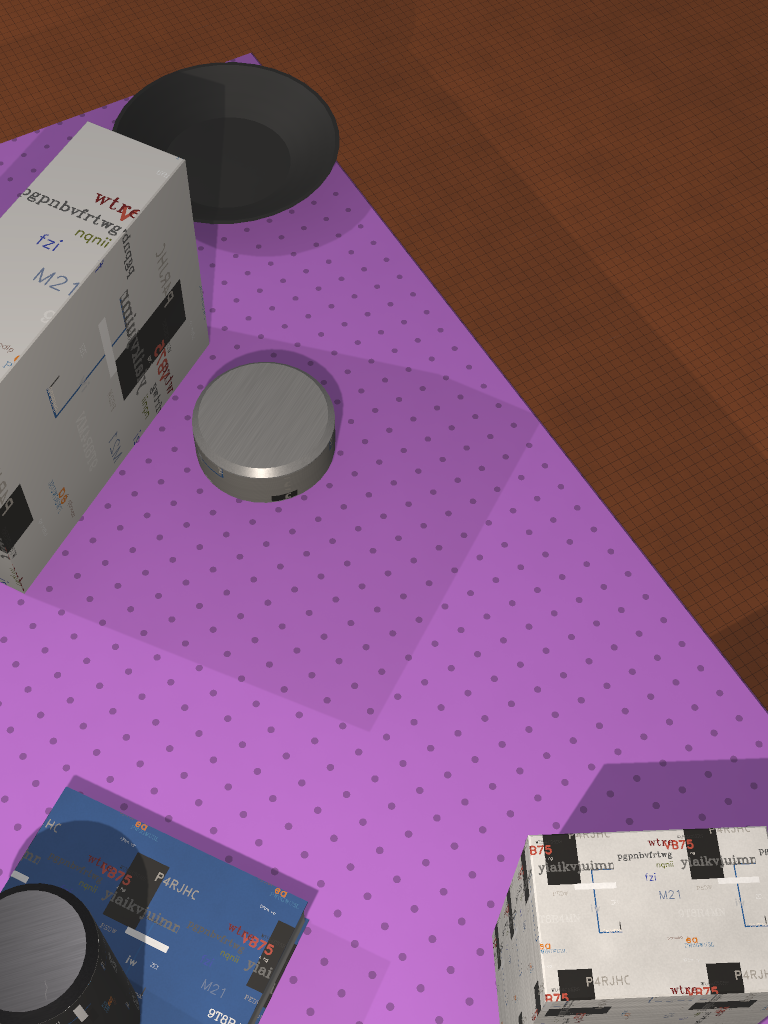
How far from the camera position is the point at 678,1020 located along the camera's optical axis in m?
0.561

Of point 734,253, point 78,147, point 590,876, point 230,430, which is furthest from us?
point 734,253

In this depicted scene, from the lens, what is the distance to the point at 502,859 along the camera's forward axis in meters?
0.706

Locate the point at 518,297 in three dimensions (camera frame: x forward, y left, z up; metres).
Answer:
(1.751, -0.173, 0.276)

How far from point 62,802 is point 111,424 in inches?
8.89

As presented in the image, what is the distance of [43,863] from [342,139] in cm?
141.2

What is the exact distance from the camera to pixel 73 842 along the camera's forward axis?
0.671m

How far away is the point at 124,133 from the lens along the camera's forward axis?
3.110 ft

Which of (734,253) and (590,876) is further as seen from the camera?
(734,253)

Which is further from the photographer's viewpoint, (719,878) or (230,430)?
(230,430)

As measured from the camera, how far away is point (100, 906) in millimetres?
655

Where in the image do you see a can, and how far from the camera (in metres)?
(264, 431), 0.801 metres

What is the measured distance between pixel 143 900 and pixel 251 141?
550mm

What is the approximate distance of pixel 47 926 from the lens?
518mm

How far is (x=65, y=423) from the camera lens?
74.0cm

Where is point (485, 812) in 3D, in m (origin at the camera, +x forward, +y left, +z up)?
(0.719, -0.054, -0.159)

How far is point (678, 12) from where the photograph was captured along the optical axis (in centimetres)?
205.3

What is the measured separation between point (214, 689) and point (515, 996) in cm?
24.3
